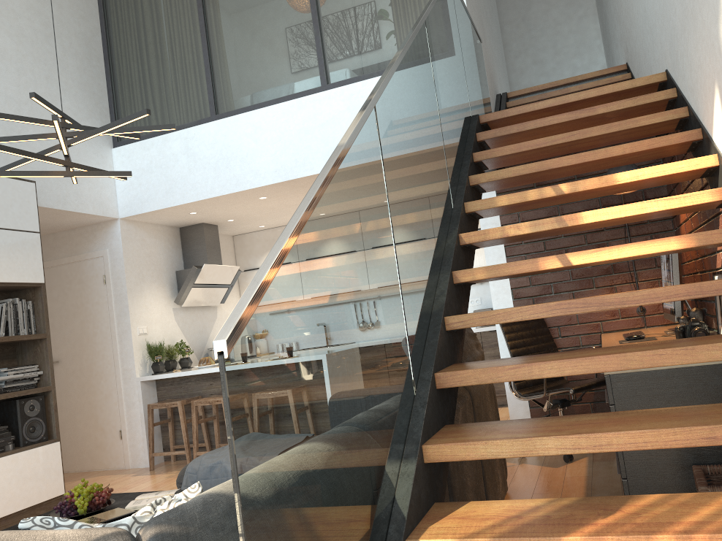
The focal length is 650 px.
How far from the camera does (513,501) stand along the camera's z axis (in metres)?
1.77

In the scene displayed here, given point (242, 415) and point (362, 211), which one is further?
point (362, 211)

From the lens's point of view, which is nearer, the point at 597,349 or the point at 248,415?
the point at 248,415

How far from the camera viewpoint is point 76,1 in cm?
624

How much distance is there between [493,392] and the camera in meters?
3.77

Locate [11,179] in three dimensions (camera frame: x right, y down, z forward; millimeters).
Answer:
(-2572, -672, 4788)

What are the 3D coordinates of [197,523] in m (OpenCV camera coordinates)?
(-0.29, 0.45, 1.15)

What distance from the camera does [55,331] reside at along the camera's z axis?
6.56 m

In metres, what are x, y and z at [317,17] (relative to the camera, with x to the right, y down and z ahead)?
(-0.38, -2.22, 5.68)

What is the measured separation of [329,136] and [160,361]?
109 inches

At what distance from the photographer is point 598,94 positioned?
151 inches

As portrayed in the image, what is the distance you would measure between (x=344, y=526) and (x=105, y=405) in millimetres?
5568

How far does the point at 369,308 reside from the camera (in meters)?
1.74

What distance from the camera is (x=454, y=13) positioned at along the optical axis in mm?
4091

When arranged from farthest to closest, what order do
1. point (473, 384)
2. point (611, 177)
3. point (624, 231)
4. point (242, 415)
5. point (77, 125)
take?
point (624, 231), point (77, 125), point (611, 177), point (473, 384), point (242, 415)

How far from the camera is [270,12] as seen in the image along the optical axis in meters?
5.88

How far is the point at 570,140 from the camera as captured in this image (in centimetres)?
341

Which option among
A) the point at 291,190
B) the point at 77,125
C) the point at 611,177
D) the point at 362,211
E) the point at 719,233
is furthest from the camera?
the point at 291,190

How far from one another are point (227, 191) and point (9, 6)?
7.67 ft

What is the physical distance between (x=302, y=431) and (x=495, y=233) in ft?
5.70

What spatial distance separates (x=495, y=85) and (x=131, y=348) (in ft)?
14.3

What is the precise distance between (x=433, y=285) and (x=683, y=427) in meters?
1.05

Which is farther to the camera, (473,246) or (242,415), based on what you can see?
(473,246)
